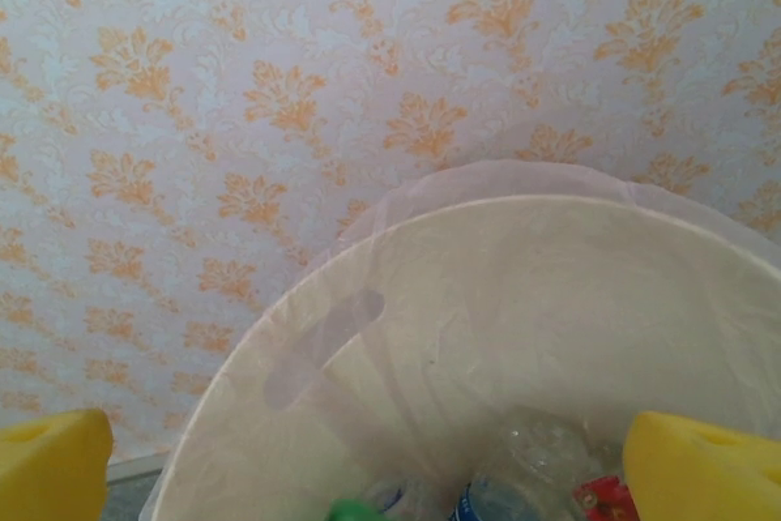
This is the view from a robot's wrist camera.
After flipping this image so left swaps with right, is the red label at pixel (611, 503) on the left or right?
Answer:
Left
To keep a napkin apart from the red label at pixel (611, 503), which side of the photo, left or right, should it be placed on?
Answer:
Left
